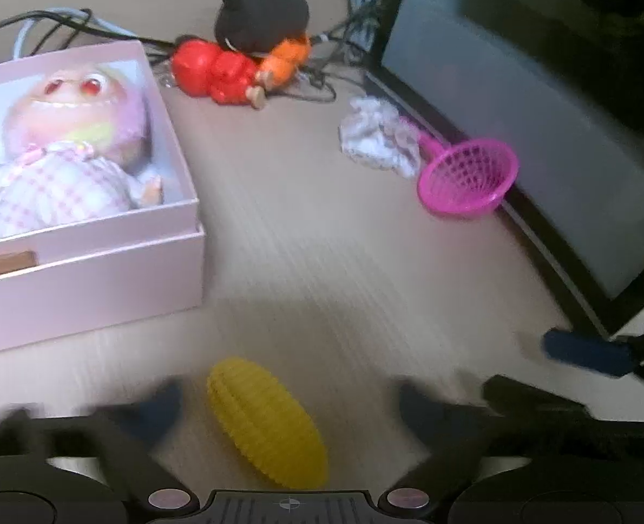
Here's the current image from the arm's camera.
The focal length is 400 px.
The point at (428, 228) is at a depth of 28.9cm.
The point at (359, 231) is at a depth of 26.6cm.
The point at (156, 364) is at a depth of 16.9cm.
The point at (253, 74) is at a depth of 31.8cm.
The point at (120, 459) is at a depth of 6.6cm.
The point at (326, 485) is at a depth of 15.4cm.
The estimated depth of the point at (325, 66) from the camera is 43.8cm.
